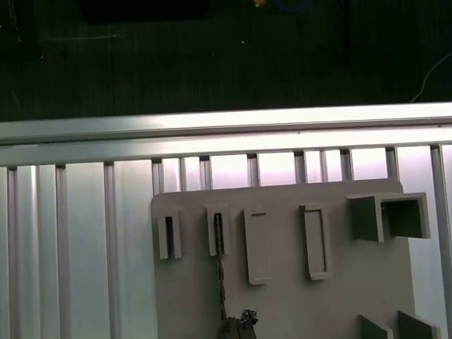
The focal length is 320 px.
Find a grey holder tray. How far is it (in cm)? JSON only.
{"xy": [315, 259], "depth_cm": 24.5}
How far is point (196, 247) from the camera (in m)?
0.253
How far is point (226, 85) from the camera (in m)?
1.082
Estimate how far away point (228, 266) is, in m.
0.252
